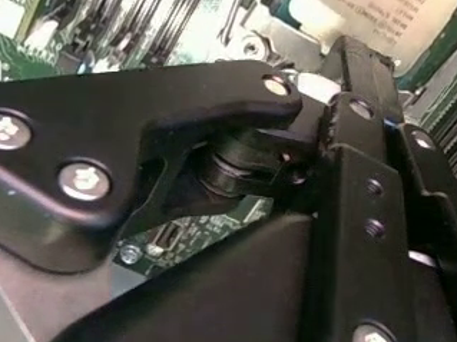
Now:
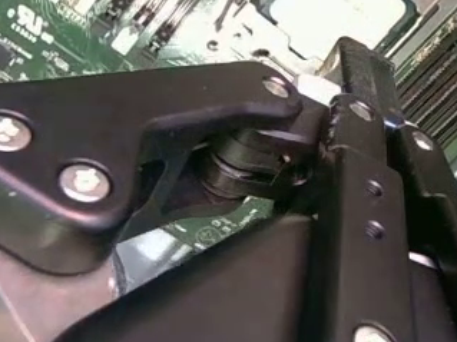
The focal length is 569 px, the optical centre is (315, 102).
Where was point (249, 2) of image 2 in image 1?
[260, 2]
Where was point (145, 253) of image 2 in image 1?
hidden
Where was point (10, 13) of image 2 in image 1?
out of view
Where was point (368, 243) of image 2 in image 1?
on the gripper
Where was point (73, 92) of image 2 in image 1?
on the gripper
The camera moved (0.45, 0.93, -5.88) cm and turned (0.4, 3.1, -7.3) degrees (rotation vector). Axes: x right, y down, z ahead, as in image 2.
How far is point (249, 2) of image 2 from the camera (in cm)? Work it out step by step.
Match in image 1: (260, 2)
Lens distortion: small
Corrected for the turn = (260, 2) rotated by (-0.4, -3.1, 7.3) degrees = (242, -3)
Shift in x = 242 - 249 = -7 px, too small to triangulate
Estimated depth ≈ 22.9 cm
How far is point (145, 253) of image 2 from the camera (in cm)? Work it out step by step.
Match in image 1: hidden, so can't triangulate
Estimated depth ≈ 31.2 cm
